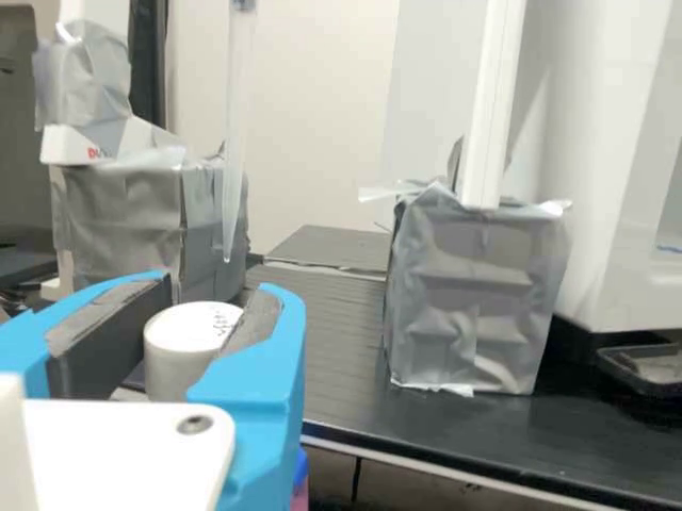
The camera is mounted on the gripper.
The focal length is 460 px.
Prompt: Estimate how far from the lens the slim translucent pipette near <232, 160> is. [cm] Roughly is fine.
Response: Depth: 29 cm.

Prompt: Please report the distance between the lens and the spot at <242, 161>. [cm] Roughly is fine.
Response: Looks like 30 cm.

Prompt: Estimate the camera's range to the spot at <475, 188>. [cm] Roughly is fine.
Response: Looks like 26 cm.

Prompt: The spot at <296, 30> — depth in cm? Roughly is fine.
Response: Estimated at 101 cm.

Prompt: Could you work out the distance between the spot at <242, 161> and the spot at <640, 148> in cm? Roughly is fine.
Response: I get 23 cm.

